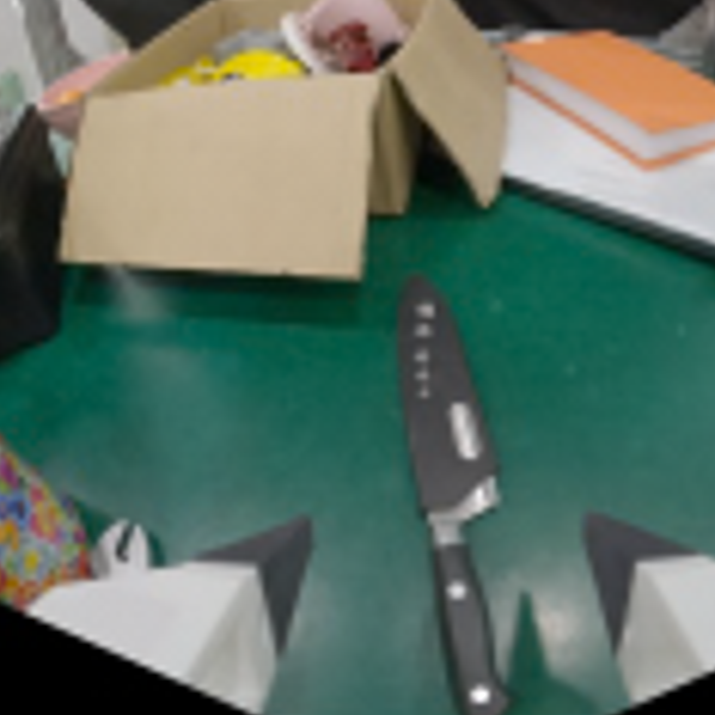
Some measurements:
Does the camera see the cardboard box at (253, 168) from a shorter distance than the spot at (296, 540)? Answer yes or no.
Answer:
no
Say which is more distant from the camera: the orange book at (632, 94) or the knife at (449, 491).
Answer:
the orange book
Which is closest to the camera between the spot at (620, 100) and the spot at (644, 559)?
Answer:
the spot at (644, 559)
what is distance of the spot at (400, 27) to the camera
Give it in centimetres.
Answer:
about 42.2 cm
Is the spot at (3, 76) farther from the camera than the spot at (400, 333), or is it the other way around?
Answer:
the spot at (3, 76)
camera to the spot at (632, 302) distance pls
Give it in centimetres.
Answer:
about 30.5 cm
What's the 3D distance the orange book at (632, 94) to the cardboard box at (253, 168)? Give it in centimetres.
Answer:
about 32.3 cm
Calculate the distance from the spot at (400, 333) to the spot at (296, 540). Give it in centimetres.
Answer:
about 19.2 cm
